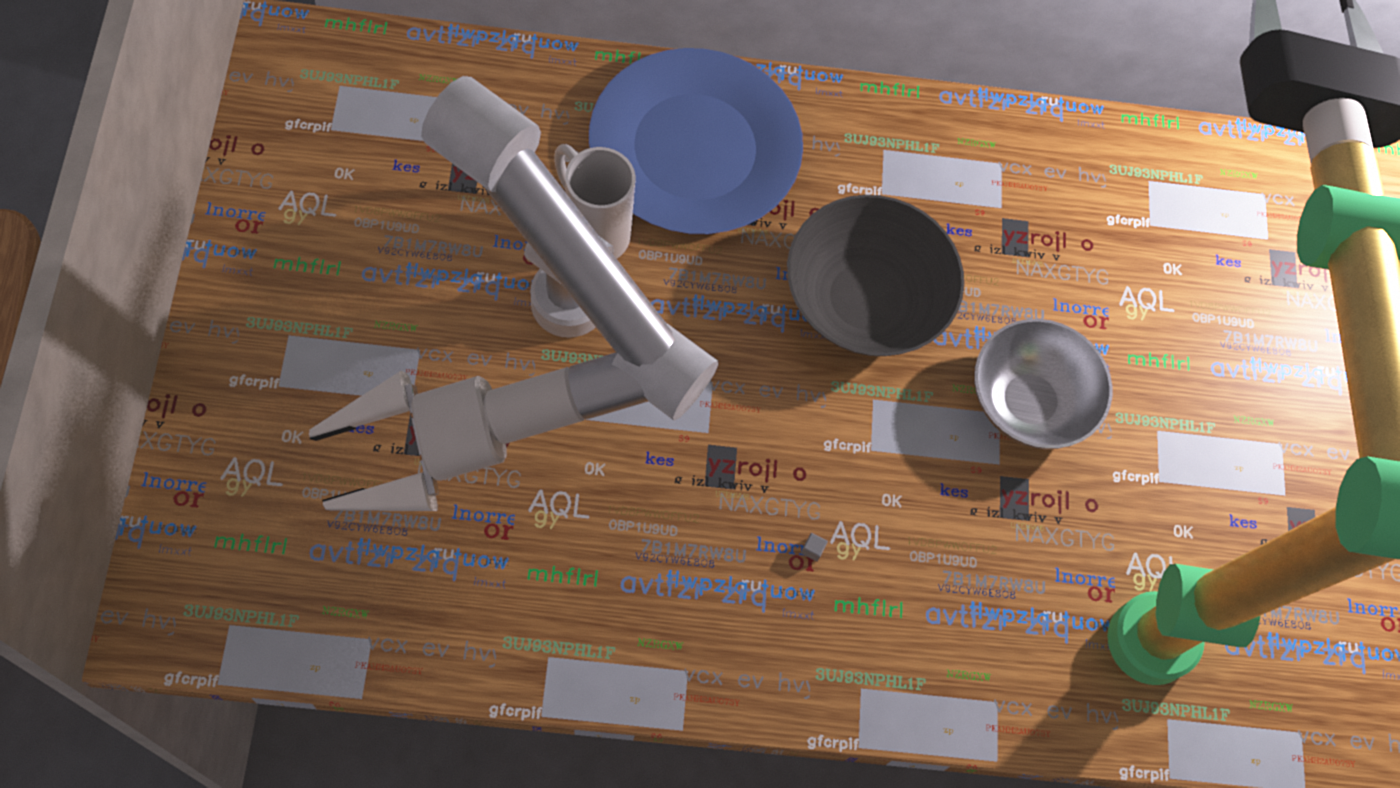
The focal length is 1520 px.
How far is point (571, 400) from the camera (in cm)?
115.3
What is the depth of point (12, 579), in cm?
115.0
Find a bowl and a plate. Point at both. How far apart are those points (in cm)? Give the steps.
Bowl: pixel (1043, 384), depth ≈ 151.2 cm
Plate: pixel (700, 138), depth ≈ 158.5 cm
Difference in the image plane ≈ 42.7 cm
Depth difference = 158.5 - 151.2 = 7.3 cm
Straight-line distance = sqrt(difference in the image plane^2 + depth difference^2) = sqrt(42.7^2 + 7.3^2) = 43.3 cm
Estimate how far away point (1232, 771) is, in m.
1.387
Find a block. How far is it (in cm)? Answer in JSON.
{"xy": [814, 547], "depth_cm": 141.4}
